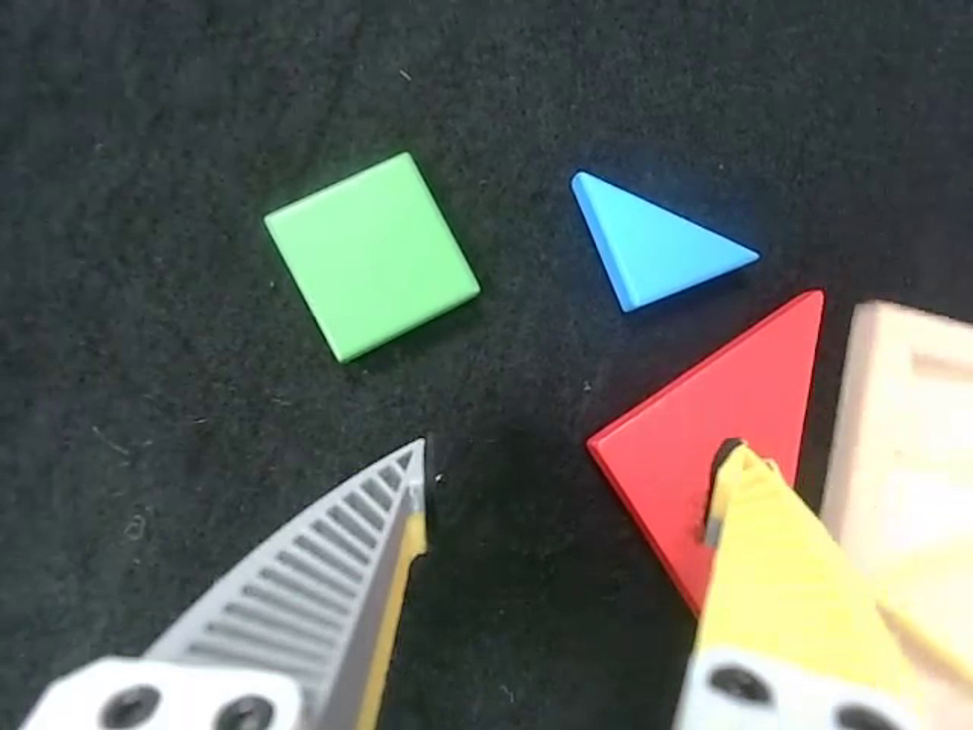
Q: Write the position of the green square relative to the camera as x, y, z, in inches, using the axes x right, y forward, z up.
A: (-0.8, 5.9, 0.8)
